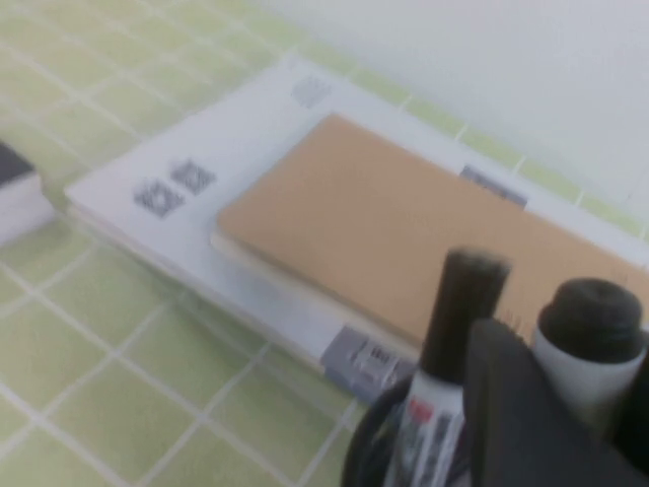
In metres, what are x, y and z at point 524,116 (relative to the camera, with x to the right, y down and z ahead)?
(0.152, -0.098, 0.451)

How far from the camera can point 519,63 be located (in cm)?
43.4

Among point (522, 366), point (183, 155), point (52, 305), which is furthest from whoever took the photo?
point (183, 155)

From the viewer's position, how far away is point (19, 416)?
238 mm

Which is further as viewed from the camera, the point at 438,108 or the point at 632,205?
the point at 438,108

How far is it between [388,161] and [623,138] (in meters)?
0.173

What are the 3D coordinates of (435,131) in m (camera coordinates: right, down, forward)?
(0.083, -0.084, 0.430)

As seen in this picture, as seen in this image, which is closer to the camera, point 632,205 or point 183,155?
point 183,155

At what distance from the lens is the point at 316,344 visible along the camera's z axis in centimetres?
27.1

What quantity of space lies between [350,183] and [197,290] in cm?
11.0

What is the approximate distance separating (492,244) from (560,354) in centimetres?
24.7

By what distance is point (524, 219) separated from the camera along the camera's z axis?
14.17 inches

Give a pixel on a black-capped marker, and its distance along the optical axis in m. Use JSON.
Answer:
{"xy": [461, 303], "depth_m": 0.151}

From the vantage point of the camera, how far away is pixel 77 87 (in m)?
0.393

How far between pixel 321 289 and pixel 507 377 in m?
0.191

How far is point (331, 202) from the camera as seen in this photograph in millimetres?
326

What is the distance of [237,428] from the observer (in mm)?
256

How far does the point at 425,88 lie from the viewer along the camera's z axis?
1.607 ft
